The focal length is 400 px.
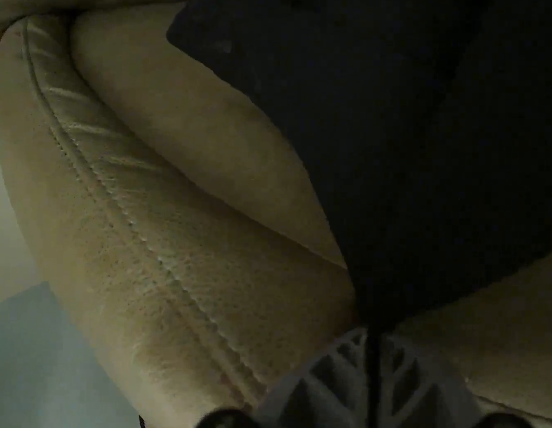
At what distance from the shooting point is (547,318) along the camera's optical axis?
0.12 metres

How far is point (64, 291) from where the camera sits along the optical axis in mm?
172

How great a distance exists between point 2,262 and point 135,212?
1.21 m

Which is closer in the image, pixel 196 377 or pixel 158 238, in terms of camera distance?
pixel 196 377

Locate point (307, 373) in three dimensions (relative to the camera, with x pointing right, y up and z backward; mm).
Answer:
(6, -37, -92)

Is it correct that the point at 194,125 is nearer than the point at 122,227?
No

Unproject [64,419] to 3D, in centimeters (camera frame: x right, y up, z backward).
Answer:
(-51.3, -47.7, -93.0)

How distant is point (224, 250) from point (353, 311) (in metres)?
0.04

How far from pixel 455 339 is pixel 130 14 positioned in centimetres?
37.4

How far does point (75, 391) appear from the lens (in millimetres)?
985

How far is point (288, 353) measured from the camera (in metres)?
0.10

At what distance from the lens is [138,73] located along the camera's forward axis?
0.27m

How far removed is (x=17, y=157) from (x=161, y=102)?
7.8 centimetres

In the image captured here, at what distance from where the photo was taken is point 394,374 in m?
0.09

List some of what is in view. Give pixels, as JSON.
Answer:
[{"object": "jacket", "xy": [468, 121]}]

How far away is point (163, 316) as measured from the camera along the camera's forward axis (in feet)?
0.38

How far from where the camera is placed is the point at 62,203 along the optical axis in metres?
0.16

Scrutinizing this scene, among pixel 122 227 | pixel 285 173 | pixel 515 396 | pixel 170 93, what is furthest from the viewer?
pixel 170 93
